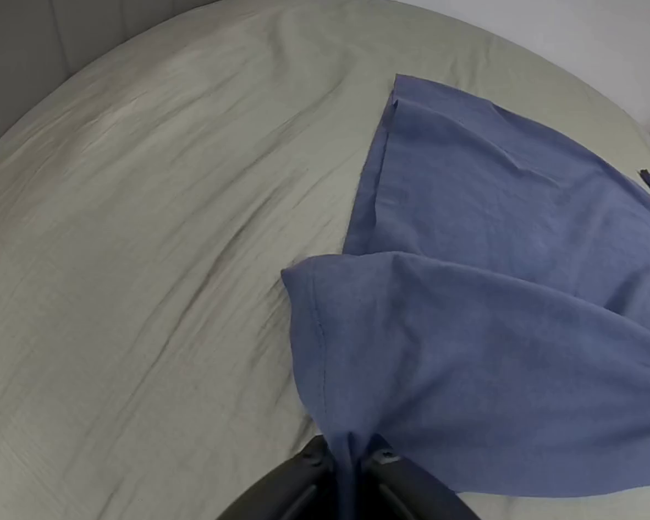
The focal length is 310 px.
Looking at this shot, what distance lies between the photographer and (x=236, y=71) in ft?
0.95

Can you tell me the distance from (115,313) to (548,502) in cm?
24.1

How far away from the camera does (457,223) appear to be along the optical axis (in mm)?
186

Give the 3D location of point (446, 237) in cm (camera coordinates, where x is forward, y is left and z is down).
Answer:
(17.7, -7.2, -1.5)

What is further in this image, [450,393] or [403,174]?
[403,174]

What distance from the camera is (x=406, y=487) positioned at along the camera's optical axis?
62 mm

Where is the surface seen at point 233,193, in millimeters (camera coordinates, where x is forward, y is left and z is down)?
(186, 56, -42)

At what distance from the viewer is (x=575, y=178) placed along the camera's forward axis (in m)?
0.24

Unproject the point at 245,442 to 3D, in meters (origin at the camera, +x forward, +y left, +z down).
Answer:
(0.109, 0.033, 0.072)

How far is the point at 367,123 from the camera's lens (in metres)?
0.24

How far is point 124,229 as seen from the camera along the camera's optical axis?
0.545ft

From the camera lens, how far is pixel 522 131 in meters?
0.28

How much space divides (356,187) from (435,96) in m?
0.18

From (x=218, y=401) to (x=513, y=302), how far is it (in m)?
0.16

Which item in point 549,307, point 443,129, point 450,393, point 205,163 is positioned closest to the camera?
point 450,393

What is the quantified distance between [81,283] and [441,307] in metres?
0.20

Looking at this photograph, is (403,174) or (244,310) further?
(403,174)

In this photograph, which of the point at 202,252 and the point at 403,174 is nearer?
the point at 202,252

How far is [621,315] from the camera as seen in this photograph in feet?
0.53

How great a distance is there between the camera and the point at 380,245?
167 millimetres

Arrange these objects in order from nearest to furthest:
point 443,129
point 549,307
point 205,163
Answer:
1. point 549,307
2. point 205,163
3. point 443,129

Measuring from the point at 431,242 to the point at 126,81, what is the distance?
0.38 meters

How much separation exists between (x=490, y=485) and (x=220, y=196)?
8.41 inches
